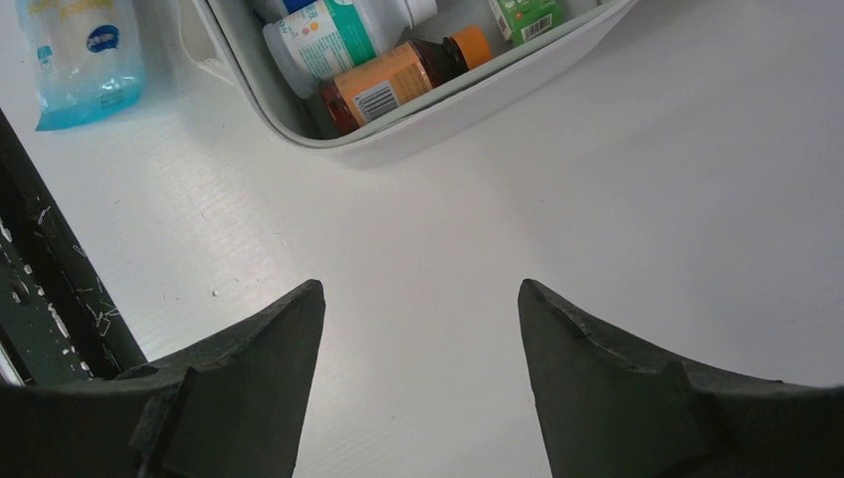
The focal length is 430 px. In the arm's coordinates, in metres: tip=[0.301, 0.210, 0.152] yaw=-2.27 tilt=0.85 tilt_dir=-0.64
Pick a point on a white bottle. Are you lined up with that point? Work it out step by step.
White bottle: pixel (338, 32)
Spot straight below the gripper: (436, 254)
Gap right in the image ≈ -0.051 m
Gap up in the image ≈ 0.129 m
Image right, in the arm's axes = (cos(yaw), sin(yaw)) = (cos(-2.27), sin(-2.27)) = (-0.644, -0.765)
Image up, in the arm's axes = (-sin(yaw), cos(yaw)) = (0.765, -0.644)
Move = gap right * image right + gap up * image up = -0.051 * (-0.644, -0.765) + 0.129 * (0.765, -0.644) = (0.132, -0.044) m
New position = tip + move = (0.301, 0.210) + (0.132, -0.044) = (0.433, 0.166) m
Distance to move = sqrt(0.132^2 + (-0.044)^2) = 0.139 m
Lined up (within 0.02 m)? 0.139 >= 0.02, so no
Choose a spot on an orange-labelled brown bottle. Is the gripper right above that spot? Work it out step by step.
Orange-labelled brown bottle: pixel (391, 80)
Spot straight below the gripper: (436, 254)
Gap right in the image ≈ -0.022 m
Gap up in the image ≈ 0.102 m
Image right, in the arm's axes = (cos(yaw), sin(yaw)) = (cos(-2.27), sin(-2.27)) = (-0.644, -0.765)
Image up, in the arm's axes = (-sin(yaw), cos(yaw)) = (0.765, -0.644)
Move = gap right * image right + gap up * image up = -0.022 * (-0.644, -0.765) + 0.102 * (0.765, -0.644) = (0.092, -0.049) m
New position = tip + move = (0.301, 0.210) + (0.092, -0.049) = (0.393, 0.161) m
Distance to move = sqrt(0.092^2 + (-0.049)^2) = 0.104 m
Lined up (within 0.02 m)? 0.104 >= 0.02, so no
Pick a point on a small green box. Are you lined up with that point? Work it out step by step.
Small green box: pixel (537, 19)
Spot straight below the gripper: (436, 254)
Gap right in the image ≈ 0.064 m
Gap up in the image ≈ 0.145 m
Image right, in the arm's axes = (cos(yaw), sin(yaw)) = (cos(-2.27), sin(-2.27)) = (-0.644, -0.765)
Image up, in the arm's axes = (-sin(yaw), cos(yaw)) = (0.765, -0.644)
Move = gap right * image right + gap up * image up = 0.064 * (-0.644, -0.765) + 0.145 * (0.765, -0.644) = (0.070, -0.142) m
New position = tip + move = (0.301, 0.210) + (0.070, -0.142) = (0.371, 0.068) m
Distance to move = sqrt(0.070^2 + (-0.142)^2) = 0.158 m
Lined up (within 0.02 m)? 0.158 >= 0.02, so no
